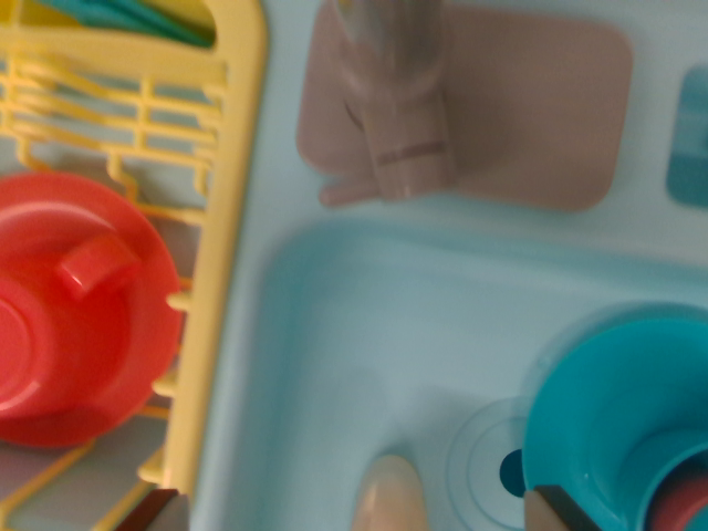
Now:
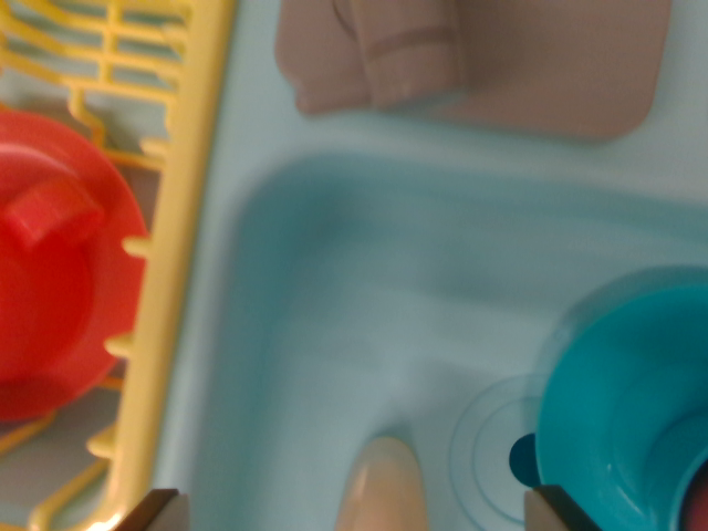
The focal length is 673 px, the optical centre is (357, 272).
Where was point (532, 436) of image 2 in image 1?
[519, 451]
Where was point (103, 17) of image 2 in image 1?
[137, 91]
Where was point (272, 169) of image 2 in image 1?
[292, 233]
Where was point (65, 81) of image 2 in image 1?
[104, 147]
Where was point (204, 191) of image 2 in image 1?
[235, 254]
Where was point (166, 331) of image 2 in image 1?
[205, 373]
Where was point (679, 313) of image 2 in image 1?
[646, 342]
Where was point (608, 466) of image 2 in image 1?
[587, 477]
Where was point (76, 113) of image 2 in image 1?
[115, 175]
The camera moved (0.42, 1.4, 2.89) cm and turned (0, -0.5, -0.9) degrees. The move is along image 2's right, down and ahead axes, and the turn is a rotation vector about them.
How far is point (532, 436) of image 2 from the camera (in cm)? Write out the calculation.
Match in image 1: (519, 451)
Lens distortion: small
With the camera's turn undone = (519, 451) rotated by (0, 0.5, 0.9) degrees = (522, 454)
Parallax in y = 454 − 436 = 18 px
Pixels from centre = 454 − 272 = 182 px
Depth = (focal length × move down − pixels from centre × move ahead) / parallax = (673 × 1.4 − 182 × 2.89) / 18 = (942.2 − 525.98) / 18 = 416.22 / 18 = 23.1 cm
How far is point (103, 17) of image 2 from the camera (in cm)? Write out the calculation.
Match in image 1: (137, 91)
Lens distortion: small
With the camera's turn undone = (137, 91) rotated by (0, 0.5, 0.9) degrees = (146, 88)
Parallax in y = 88 − 17 = 71 px
Pixels from centre = 88 − 272 = -184 px
Depth = (focal length × move down − pixels from centre × move ahead) / parallax = (673 × 1.4 − (-184) × 2.89) / 71 = (942.2 − (-531.76)) / 71 = 1473.96 / 71 = 20.8 cm
